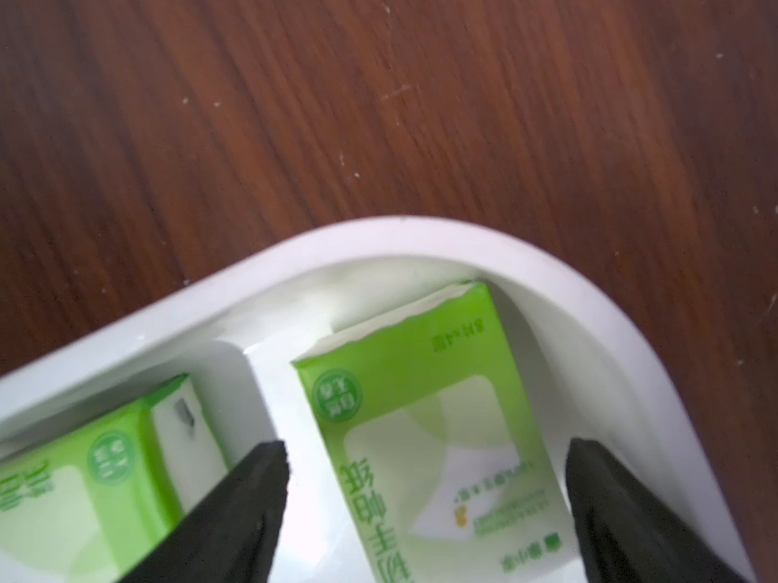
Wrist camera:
In this image, how far are the gripper's fingertips from the green packet located at column 419, row 402, in centimeters?
1.4

